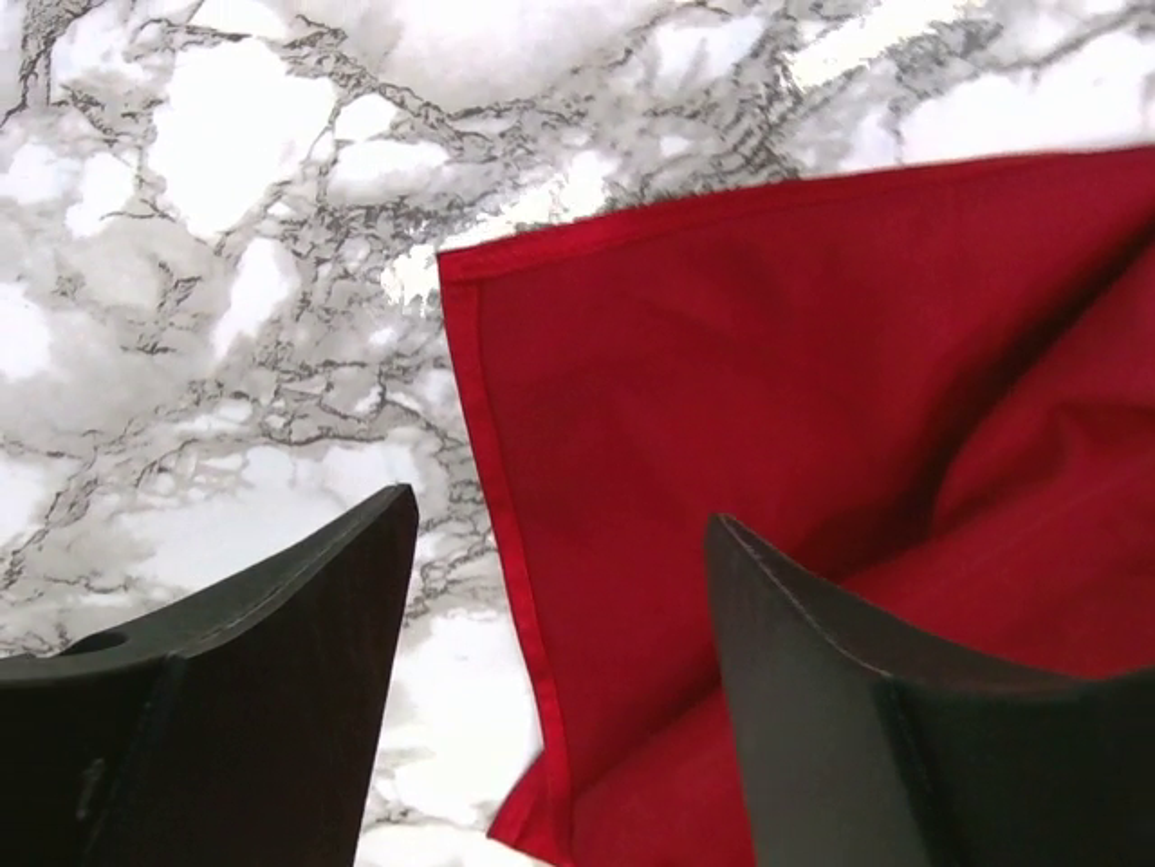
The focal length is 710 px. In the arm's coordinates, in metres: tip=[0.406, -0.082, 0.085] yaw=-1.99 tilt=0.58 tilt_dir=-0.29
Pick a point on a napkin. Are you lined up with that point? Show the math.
Napkin: at (813, 362)
Going straight down, the gripper lands at: (579, 438)
Offset right in the picture ~ 0.066 m
Offset up in the picture ~ 0.024 m
Picture right, in the arm's axes = (cos(yaw), sin(yaw)) = (cos(-1.99), sin(-1.99)) = (-0.407, -0.913)
Picture up, in the arm's axes = (-sin(yaw), cos(yaw)) = (0.913, -0.407)
Move = offset right * picture right + offset up * picture up = 0.066 * (-0.407, -0.913) + 0.024 * (0.913, -0.407) = (-0.005, -0.070) m
New position = tip + move = (0.406, -0.082) + (-0.005, -0.070) = (0.401, -0.152) m
Distance to move = sqrt((-0.005)**2 + (-0.070)**2) = 0.070 m
Lined up (within 0.02 m)? 0.070 >= 0.02, so no
